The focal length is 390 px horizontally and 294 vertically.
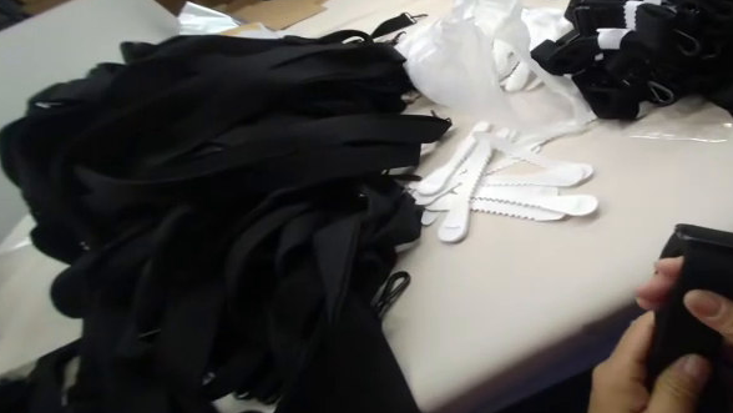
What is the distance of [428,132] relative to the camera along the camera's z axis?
519 millimetres

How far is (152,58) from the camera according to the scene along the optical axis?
0.499 m

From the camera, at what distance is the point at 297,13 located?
1361mm

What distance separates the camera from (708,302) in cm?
16.2

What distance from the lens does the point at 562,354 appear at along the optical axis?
12.84 inches

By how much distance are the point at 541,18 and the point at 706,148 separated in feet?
1.372

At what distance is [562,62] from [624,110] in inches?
4.29

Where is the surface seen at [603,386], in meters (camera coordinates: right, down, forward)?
(0.134, 0.139, 0.224)

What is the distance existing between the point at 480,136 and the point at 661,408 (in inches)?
14.86

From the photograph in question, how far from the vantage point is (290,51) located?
20.44 inches

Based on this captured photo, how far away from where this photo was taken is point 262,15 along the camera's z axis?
1496 mm

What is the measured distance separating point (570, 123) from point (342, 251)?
306mm

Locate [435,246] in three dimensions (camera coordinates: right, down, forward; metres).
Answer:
(0.071, 0.056, 0.429)

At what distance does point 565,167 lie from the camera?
0.384m

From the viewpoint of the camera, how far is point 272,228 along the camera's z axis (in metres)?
0.442

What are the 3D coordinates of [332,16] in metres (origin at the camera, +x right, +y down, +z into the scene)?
(-0.124, -0.773, 1.201)
